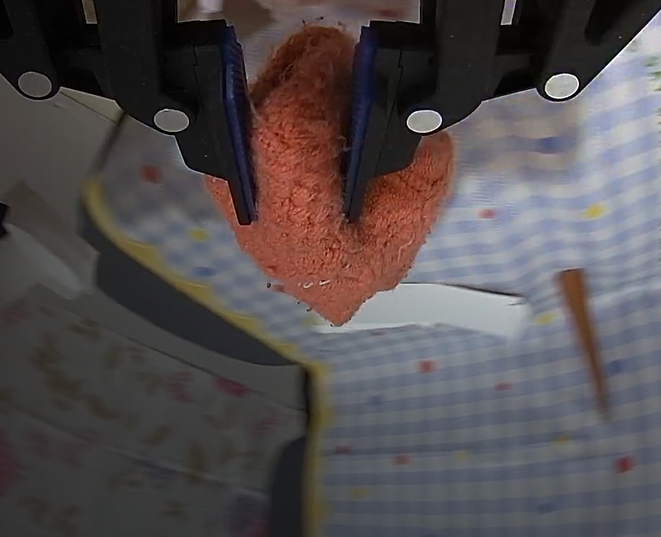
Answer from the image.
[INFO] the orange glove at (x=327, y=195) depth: 10.7 centimetres
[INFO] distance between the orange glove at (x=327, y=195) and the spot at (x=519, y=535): 42.6 centimetres
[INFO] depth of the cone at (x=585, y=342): 36.7 centimetres
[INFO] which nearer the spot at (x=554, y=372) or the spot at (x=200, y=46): The spot at (x=200, y=46)
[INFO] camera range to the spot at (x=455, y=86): 6.9 centimetres
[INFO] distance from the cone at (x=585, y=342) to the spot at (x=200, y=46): 40.7 centimetres
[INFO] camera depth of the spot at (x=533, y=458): 39.2 centimetres
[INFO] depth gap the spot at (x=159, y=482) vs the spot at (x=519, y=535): 25.3 centimetres
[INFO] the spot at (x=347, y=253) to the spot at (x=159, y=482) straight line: 65.7 centimetres
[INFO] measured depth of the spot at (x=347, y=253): 12.5 centimetres
